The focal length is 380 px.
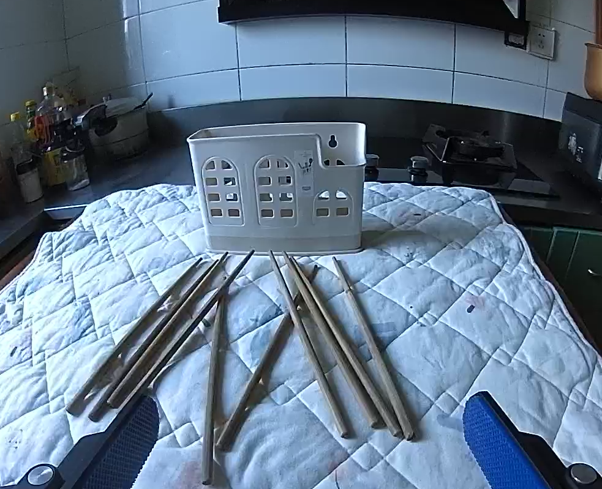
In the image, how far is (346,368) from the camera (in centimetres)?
27.9

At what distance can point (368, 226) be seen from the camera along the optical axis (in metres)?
0.500

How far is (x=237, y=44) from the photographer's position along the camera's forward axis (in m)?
1.044

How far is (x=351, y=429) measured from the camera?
0.760 ft

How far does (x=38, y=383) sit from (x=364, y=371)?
291 millimetres

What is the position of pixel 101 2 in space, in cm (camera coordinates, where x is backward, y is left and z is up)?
(-97.8, 68.1, 86.5)

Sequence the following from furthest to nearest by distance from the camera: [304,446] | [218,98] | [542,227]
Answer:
1. [218,98]
2. [542,227]
3. [304,446]

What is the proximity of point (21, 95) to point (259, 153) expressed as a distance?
3.438ft

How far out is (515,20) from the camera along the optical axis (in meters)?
0.832

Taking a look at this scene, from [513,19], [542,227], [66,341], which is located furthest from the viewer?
[513,19]

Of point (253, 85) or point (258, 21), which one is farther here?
point (253, 85)

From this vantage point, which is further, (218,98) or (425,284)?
(218,98)

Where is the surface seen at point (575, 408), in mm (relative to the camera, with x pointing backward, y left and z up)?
(-217, -217, -121)

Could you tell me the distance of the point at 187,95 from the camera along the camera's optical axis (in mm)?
1136

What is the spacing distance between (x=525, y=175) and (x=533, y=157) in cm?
24.4

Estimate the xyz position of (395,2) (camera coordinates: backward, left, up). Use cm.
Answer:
(-87.5, -25.6, 68.5)

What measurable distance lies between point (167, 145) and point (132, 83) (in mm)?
276

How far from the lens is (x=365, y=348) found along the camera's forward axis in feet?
0.995

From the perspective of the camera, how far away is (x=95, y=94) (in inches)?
44.95

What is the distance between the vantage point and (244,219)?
43.0cm

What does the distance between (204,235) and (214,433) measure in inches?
12.37

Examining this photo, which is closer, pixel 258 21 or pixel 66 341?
pixel 66 341

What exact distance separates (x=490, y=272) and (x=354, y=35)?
89.6cm
